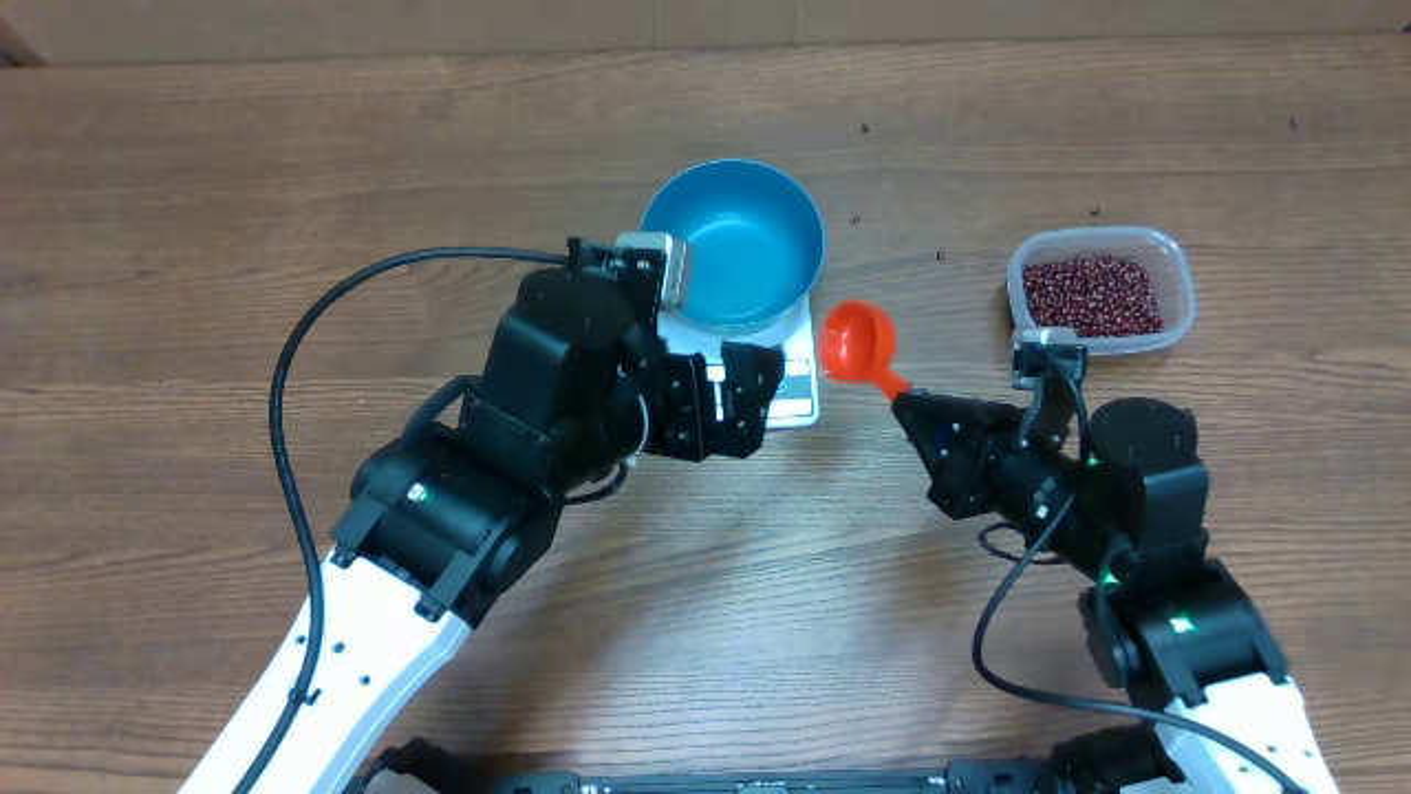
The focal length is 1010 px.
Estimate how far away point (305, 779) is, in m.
0.406
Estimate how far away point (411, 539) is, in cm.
44.2
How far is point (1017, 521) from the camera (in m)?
0.651
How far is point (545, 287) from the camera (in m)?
0.478
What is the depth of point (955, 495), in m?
0.653
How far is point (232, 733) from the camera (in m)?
0.411
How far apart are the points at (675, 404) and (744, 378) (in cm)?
4.2
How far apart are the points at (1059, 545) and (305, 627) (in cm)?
43.8
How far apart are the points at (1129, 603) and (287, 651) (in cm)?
43.5
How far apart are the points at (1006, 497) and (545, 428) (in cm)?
32.6
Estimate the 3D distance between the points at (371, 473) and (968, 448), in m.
0.368
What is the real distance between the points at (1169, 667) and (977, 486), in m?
0.165
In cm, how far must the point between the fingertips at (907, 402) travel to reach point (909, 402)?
0.8
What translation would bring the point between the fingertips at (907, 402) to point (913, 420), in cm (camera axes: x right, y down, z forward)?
0.2, 1.3, -1.3
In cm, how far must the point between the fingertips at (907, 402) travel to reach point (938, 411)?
3.8
